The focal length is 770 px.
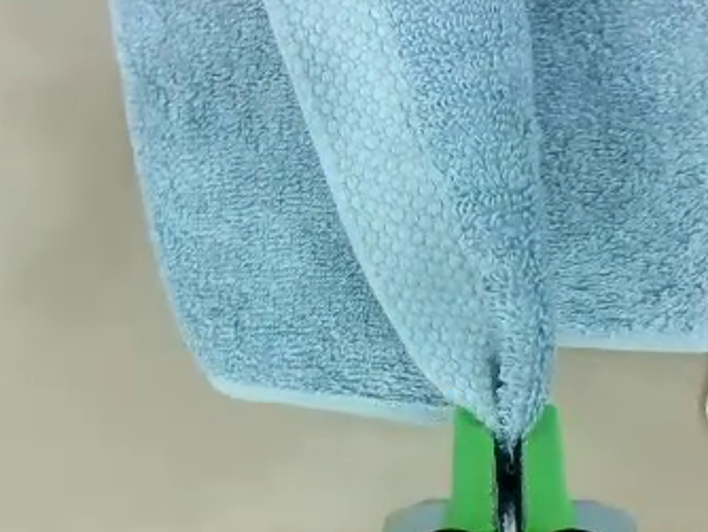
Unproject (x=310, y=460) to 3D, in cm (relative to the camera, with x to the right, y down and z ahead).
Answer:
(-1.7, 6.9, 26.7)

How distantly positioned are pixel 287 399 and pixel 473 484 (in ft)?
0.448

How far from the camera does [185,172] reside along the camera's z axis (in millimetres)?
223

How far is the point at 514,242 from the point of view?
141 mm

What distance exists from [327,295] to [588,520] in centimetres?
11.8

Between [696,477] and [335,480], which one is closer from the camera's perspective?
[696,477]

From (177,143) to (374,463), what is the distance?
0.125 metres

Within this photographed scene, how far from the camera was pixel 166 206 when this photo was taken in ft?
0.760

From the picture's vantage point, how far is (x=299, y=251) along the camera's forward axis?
0.214 m

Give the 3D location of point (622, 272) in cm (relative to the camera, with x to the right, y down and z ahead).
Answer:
(7.3, 0.2, 20.1)

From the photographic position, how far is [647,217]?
0.626 feet

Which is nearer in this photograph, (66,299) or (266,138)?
(266,138)

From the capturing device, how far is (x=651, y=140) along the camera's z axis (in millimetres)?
181

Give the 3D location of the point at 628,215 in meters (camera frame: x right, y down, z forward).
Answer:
(0.072, -0.014, 0.192)

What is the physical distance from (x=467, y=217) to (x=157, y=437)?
19.1 cm

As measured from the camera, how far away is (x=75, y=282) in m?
0.263

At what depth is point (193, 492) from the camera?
11.66 inches

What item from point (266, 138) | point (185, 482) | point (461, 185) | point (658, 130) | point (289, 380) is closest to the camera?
point (461, 185)

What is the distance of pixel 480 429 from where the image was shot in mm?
138

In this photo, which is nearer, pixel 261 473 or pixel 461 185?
pixel 461 185

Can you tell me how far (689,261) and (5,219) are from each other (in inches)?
9.03

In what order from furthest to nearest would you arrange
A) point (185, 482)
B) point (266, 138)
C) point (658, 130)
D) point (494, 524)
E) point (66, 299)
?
point (185, 482), point (66, 299), point (266, 138), point (658, 130), point (494, 524)

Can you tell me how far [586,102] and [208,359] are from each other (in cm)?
14.8
